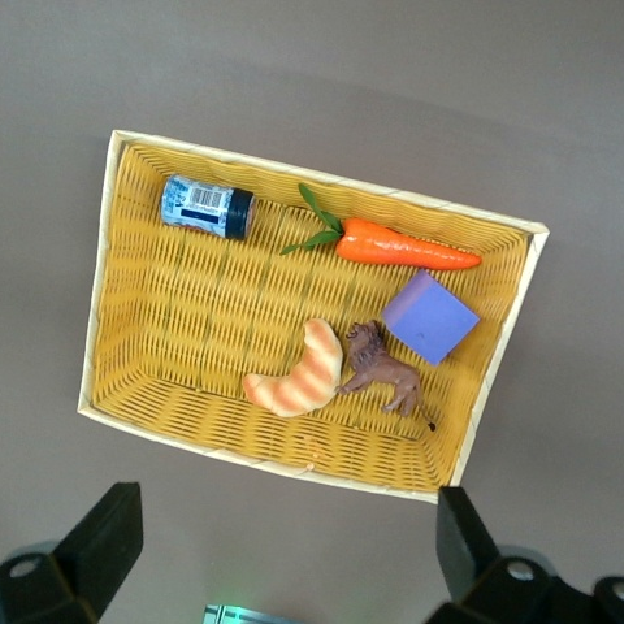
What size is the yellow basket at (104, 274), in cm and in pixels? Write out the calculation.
True span ≈ 37.8 cm
Edges: (95, 278), (499, 368)
Span in pixels = √((499 − 95)² + (368 − 278)²) = 414 px
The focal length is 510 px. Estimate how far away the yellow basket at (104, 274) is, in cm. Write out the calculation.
Depth = focal length × true span / span in pixels = 510 × 37.8 / 414 = 46.6 cm
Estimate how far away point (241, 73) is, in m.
0.466
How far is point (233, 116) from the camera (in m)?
0.475
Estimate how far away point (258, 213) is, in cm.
49.5
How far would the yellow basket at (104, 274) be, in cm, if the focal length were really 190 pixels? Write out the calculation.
Depth = focal length × true span / span in pixels = 190 × 37.8 / 414 = 17.3 cm
